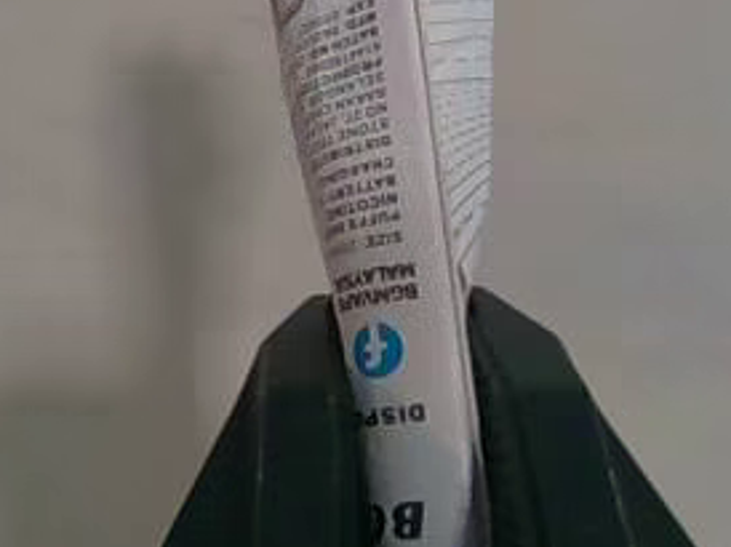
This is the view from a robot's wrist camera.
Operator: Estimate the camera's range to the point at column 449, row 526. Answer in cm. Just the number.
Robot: 8.2
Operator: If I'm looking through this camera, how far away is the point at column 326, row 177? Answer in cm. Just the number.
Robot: 8.9
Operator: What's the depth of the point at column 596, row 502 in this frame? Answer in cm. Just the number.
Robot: 7.5
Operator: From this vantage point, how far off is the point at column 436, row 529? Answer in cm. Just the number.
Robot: 8.2
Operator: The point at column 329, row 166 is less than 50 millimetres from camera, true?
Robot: No.
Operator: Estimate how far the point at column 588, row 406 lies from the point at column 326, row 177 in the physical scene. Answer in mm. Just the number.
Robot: 28
